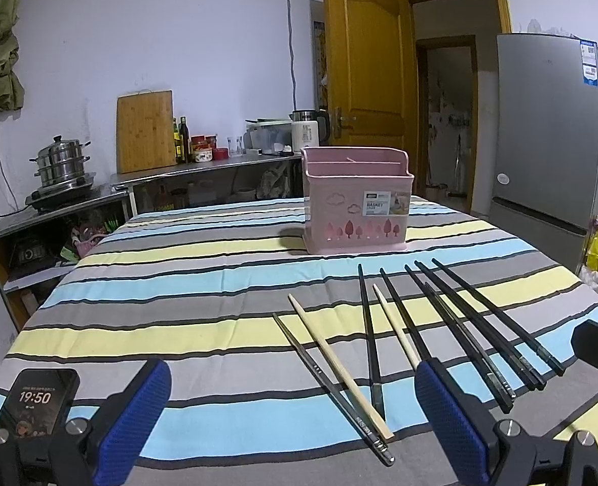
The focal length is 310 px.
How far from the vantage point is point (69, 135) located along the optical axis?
4.149ft

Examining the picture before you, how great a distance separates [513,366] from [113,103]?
6.145 feet

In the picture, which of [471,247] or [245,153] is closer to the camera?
[471,247]

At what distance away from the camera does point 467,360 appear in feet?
0.728

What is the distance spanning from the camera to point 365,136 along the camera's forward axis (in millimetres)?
1883

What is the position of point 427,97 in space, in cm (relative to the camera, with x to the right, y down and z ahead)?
(156.4, -180.5, 328.6)

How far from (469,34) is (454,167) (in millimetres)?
1946

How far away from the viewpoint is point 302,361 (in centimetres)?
23.4

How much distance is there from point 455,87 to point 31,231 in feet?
14.256

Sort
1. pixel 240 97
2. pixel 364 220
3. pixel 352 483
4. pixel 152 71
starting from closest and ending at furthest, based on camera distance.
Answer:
pixel 352 483 → pixel 364 220 → pixel 152 71 → pixel 240 97

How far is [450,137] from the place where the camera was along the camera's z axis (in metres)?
3.752

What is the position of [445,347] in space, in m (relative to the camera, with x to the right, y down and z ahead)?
(0.128, 0.088, 0.240)

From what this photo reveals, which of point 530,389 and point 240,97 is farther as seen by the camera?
point 240,97

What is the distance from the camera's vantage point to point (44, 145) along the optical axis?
46.99 inches

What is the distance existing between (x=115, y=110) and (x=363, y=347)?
174.5 cm

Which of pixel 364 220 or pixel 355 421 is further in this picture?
pixel 364 220

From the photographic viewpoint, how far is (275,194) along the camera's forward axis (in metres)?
1.882

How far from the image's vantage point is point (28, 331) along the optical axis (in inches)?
9.81

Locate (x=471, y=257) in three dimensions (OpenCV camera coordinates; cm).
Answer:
(24.6, 1.6, 39.6)

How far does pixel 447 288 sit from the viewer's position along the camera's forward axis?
32.7 centimetres

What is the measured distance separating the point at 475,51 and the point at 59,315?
359.6cm

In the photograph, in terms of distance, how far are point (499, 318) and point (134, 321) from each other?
0.379m

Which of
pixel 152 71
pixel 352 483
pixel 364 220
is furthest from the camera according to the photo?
pixel 152 71
